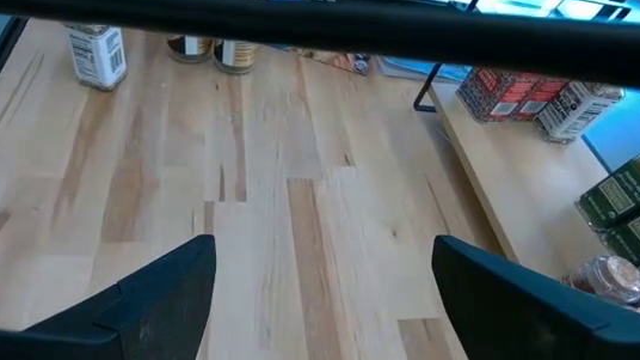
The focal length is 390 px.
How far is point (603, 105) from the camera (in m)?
0.449
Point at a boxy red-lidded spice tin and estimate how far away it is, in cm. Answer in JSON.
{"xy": [493, 91], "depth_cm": 46.0}
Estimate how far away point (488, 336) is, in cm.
8.1
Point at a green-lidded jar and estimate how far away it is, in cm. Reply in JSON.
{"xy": [632, 189], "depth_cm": 37.3}
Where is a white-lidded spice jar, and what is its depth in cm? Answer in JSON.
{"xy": [96, 40], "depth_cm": 39.5}
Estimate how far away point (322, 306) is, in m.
0.346
